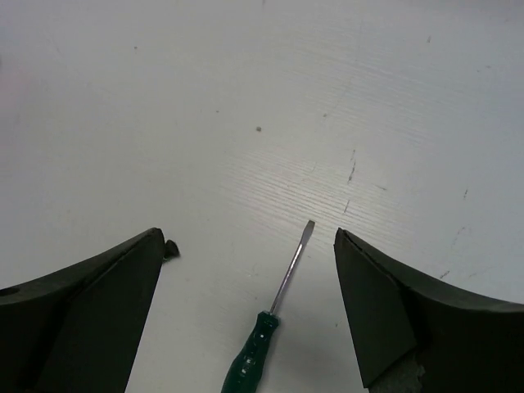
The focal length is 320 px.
Under 0.3 meters from my fingertips to the precision screwdriver? (yes/no)
yes
